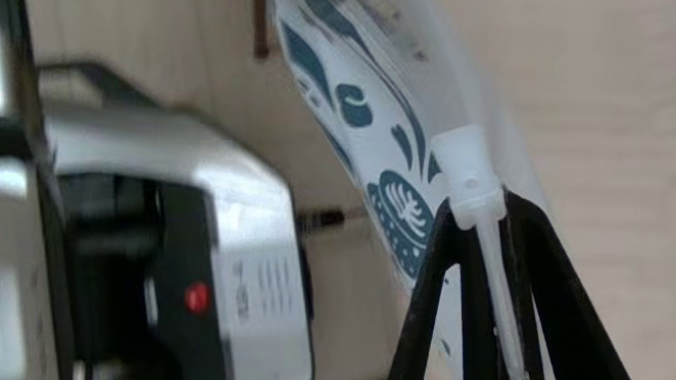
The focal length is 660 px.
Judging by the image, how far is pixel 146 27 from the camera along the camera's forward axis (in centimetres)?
119.9

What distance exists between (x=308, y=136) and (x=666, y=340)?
909 mm

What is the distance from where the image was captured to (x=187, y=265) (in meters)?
0.83

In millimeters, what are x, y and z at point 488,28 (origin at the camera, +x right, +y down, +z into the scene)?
(71, -76, 306)

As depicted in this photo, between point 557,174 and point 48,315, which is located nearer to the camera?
point 557,174

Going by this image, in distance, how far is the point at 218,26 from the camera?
47.02 inches

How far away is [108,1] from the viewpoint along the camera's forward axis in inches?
47.66

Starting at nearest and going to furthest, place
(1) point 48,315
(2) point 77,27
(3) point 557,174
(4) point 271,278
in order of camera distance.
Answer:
(3) point 557,174
(1) point 48,315
(4) point 271,278
(2) point 77,27

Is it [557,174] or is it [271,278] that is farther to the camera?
[271,278]

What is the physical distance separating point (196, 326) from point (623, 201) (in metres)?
0.62

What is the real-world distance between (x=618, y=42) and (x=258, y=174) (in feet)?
1.93

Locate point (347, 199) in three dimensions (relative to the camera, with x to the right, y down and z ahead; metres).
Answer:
(0.020, 0.016, 1.117)

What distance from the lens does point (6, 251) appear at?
405 millimetres

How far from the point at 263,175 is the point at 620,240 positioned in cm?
60.1

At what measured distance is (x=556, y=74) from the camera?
0.30 m

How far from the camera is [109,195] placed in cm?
87.9

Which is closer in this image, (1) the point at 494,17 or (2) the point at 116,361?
(1) the point at 494,17

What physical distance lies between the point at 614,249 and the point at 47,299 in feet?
1.19

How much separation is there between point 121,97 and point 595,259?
28.70 inches

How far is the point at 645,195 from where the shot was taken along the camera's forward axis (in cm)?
29.0

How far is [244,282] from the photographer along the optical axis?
0.82 metres

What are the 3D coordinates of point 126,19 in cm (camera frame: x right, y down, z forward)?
(-35.3, -28.8, 120.2)

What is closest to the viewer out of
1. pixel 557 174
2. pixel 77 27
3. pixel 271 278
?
pixel 557 174
